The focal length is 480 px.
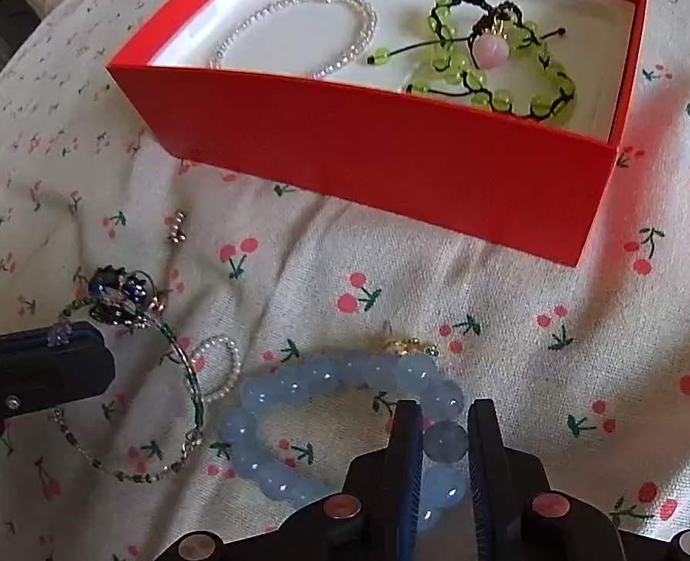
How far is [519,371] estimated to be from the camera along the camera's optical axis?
0.128m

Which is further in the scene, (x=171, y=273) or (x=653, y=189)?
(x=171, y=273)

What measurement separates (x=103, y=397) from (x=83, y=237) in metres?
0.075

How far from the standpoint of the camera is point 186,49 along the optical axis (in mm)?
175

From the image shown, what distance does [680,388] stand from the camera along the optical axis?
0.105 metres

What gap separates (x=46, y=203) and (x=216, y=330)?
0.143 meters

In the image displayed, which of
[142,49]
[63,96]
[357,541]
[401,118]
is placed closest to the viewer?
[357,541]

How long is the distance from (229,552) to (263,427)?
2.64 inches

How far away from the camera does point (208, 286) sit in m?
0.168

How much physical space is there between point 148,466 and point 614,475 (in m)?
0.145

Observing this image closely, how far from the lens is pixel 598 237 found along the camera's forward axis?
13.5cm

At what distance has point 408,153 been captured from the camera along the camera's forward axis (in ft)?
0.407

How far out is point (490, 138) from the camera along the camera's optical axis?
103 mm

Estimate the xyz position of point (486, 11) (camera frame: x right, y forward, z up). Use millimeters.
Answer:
(43, 135, 90)

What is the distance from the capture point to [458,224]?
14.5cm

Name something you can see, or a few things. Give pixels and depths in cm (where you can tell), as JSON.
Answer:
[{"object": "small pearl ring", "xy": [217, 364]}, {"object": "small gold charm", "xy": [403, 345], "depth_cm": 14.3}, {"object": "open red box", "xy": [384, 152], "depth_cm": 12.9}, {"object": "green bead bracelet", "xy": [492, 59]}, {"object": "pearl bracelet", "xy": [298, 32]}, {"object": "pale blue bead bracelet", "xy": [322, 407]}]

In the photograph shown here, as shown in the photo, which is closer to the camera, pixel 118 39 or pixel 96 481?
pixel 96 481

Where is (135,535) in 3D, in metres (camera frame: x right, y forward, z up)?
(-0.076, 0.136, -0.084)
